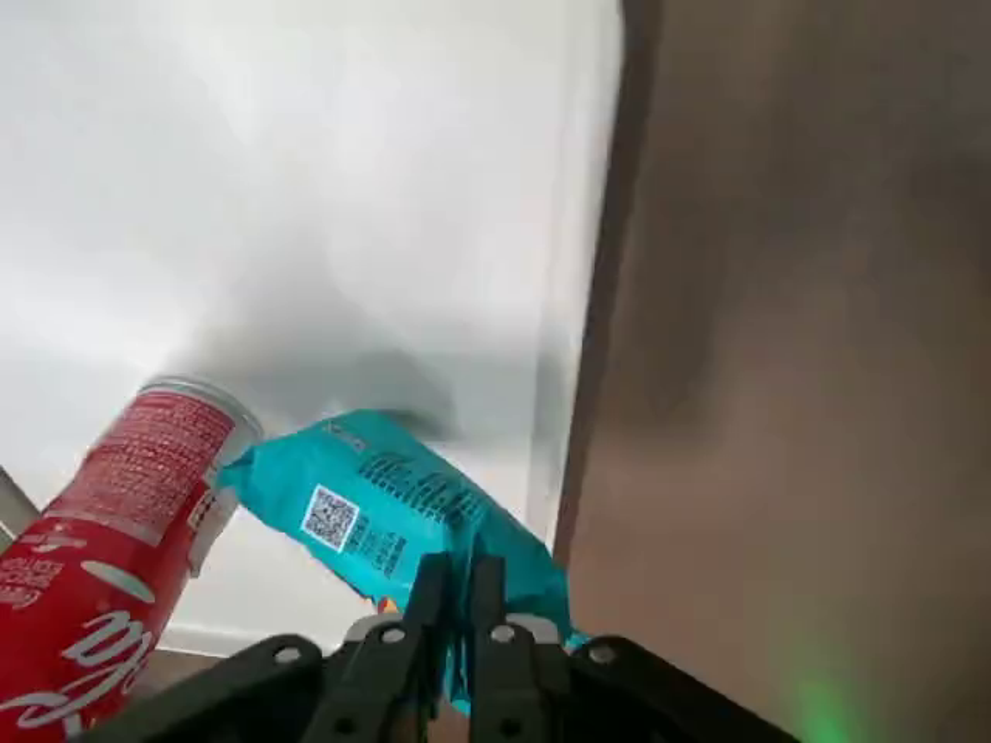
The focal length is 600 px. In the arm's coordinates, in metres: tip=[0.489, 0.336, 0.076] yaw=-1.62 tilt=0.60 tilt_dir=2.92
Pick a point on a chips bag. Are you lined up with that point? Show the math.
Chips bag: at (395, 502)
Where the gripper would land if lowered straight down: (499, 390)
Gap right in the image ~ -0.021 m
Gap up in the image ~ 0.014 m (measured parallel to the ground, though from here the point appears below the landing spot)
Image right, in the arm's axes = (cos(yaw), sin(yaw)) = (cos(-1.62), sin(-1.62)) = (-0.049, -0.999)
Image up, in the arm's axes = (-sin(yaw), cos(yaw)) = (0.999, -0.049)
Move = gap right * image right + gap up * image up = -0.021 * (-0.049, -0.999) + 0.014 * (0.999, -0.049) = (0.015, 0.020) m
Goal = tip + move = (0.489, 0.336) + (0.015, 0.020) = (0.504, 0.356) m
Length of the move = sqrt(0.015**2 + 0.020**2) = 0.025 m
Lined up (within 0.02 m)? 0.025 >= 0.02, so no
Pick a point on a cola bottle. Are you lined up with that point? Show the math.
Cola bottle: at (107, 528)
Where the gripper would land if lowered straight down: (499, 390)
Gap right in the image ~ -0.111 m
Gap up in the image ~ -0.007 m
Image right, in the arm's axes = (cos(yaw), sin(yaw)) = (cos(-1.62), sin(-1.62)) = (-0.049, -0.999)
Image up, in the arm's axes = (-sin(yaw), cos(yaw)) = (0.999, -0.049)
Move = gap right * image right + gap up * image up = -0.111 * (-0.049, -0.999) + (-0.007) * (0.999, -0.049) = (-0.002, 0.111) m
Goal = tip + move = (0.489, 0.336) + (-0.002, 0.111) = (0.487, 0.447) m
Length of the move = sqrt((-0.002)**2 + 0.111**2) = 0.111 m
Lined up (within 0.02 m)? 0.111 >= 0.02, so no
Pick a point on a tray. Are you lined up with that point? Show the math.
Tray: at (312, 169)
Where the gripper would land if lowered straight down: (499, 390)
Gap right in the image ~ -0.052 m
Gap up in the image ~ 0.080 m
Image right, in the arm's axes = (cos(yaw), sin(yaw)) = (cos(-1.62), sin(-1.62)) = (-0.049, -0.999)
Image up, in the arm's axes = (-sin(yaw), cos(yaw)) = (0.999, -0.049)
Move = gap right * image right + gap up * image up = -0.052 * (-0.049, -0.999) + 0.080 * (0.999, -0.049) = (0.082, 0.048) m
Goal = tip + move = (0.489, 0.336) + (0.082, 0.048) = (0.571, 0.384) m
Length of the move = sqrt(0.082**2 + 0.048**2) = 0.095 m
Lined up (within 0.02 m)? 0.095 >= 0.02, so no
